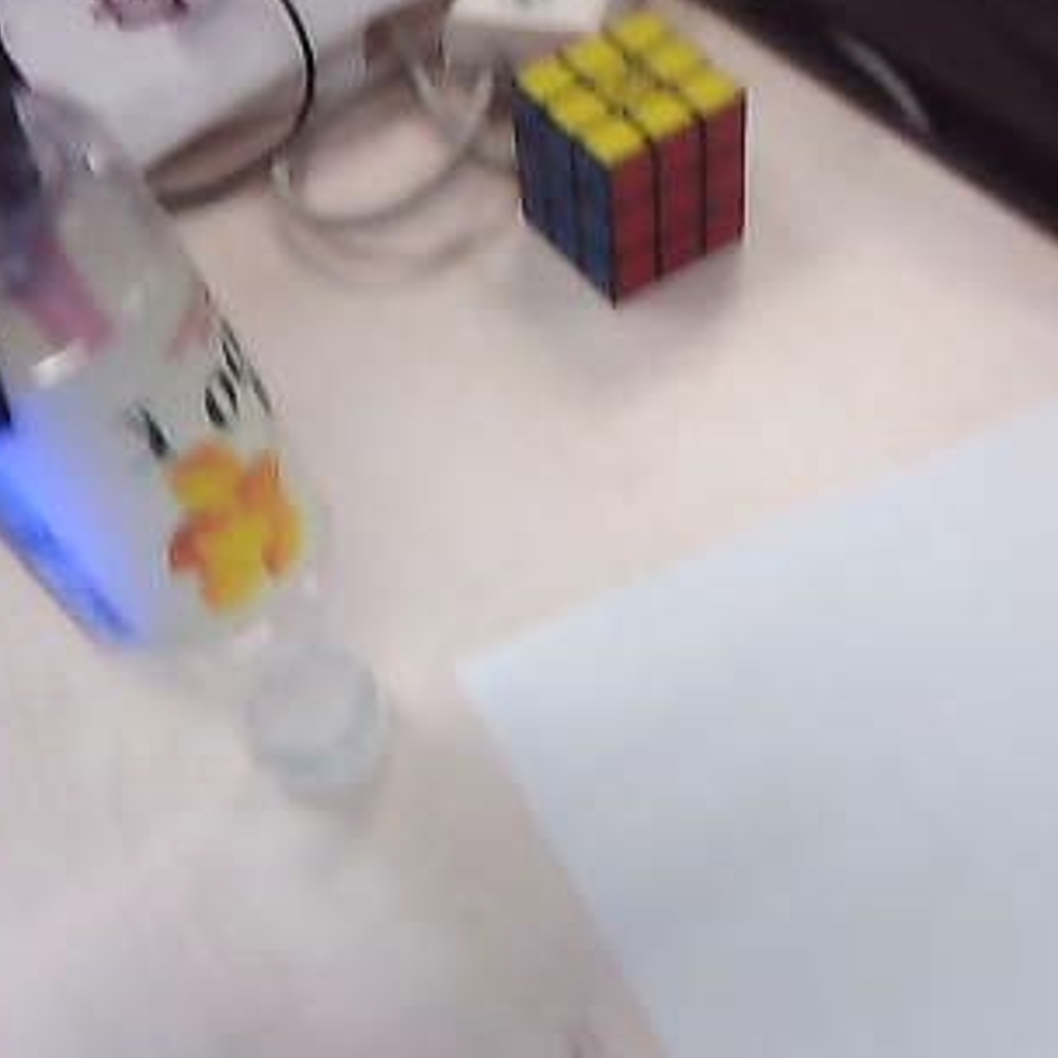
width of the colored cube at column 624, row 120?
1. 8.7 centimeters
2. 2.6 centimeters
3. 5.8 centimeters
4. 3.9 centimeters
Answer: 1. 8.7 centimeters
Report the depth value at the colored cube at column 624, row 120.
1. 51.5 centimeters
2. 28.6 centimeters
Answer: 1. 51.5 centimeters
